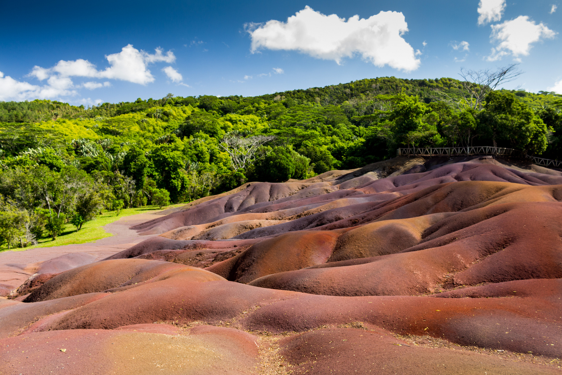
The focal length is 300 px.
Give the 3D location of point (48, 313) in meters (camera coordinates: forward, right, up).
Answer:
(12.39, -9.51, -5.15)

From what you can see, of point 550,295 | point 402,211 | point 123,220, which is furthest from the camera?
point 123,220

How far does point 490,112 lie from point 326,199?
33.4 meters

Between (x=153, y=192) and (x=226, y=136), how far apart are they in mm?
23992

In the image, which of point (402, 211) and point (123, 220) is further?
point (123, 220)

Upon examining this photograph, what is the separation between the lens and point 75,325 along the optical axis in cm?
1026

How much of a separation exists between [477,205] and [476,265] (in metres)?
8.72

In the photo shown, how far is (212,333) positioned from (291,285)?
5.34 metres

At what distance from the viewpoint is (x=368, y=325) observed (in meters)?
8.97

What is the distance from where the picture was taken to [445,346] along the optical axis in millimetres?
7492

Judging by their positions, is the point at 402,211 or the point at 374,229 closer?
the point at 374,229

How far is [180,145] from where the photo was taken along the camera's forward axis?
239ft

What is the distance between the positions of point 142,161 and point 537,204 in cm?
6200

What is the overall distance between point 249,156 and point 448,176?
139 ft

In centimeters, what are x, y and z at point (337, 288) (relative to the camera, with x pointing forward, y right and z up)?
(1288, 238, -430)

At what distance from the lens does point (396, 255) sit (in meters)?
14.8

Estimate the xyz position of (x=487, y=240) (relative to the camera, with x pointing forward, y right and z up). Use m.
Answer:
(13.80, 9.44, -2.41)

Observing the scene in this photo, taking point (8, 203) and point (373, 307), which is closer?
point (373, 307)

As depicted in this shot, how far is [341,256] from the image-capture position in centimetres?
1834

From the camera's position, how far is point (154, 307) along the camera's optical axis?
36.2 ft

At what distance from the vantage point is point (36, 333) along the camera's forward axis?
8.45m

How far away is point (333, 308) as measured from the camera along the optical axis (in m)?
10.0

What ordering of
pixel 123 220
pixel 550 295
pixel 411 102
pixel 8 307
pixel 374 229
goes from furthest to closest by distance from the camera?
pixel 411 102
pixel 123 220
pixel 374 229
pixel 8 307
pixel 550 295
